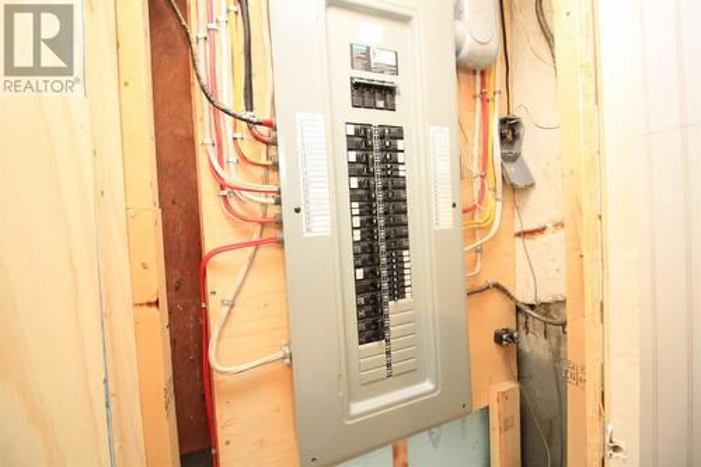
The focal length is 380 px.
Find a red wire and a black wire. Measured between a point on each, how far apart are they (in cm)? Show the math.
Red wire: pixel (484, 143), depth ≈ 93.5 cm
Black wire: pixel (518, 303), depth ≈ 97.9 cm
Difference in the image plane ≈ 41.3 cm
Depth difference = 97.9 − 93.5 = 4.4 cm
Distance = √(difference in the image plane² + depth difference²) = √(41.3² + 4.4²) = 41.5 cm
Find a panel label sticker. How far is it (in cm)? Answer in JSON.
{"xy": [314, 174], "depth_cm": 67.4}
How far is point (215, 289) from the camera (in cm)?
70.5
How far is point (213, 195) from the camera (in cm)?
71.1
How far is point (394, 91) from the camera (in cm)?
74.3
